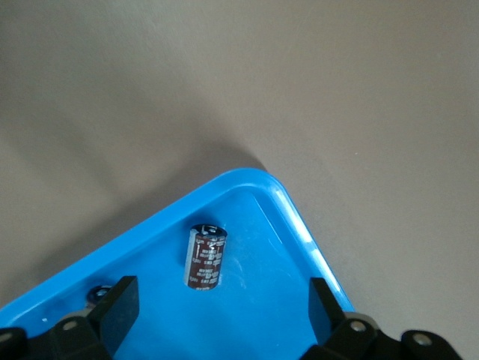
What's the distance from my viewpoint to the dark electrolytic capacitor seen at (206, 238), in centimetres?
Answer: 22.2 centimetres, roughly.
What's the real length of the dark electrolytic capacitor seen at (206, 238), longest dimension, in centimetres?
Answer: Estimated 5.1 centimetres.
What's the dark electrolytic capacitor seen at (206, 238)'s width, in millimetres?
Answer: It measures about 27 millimetres.
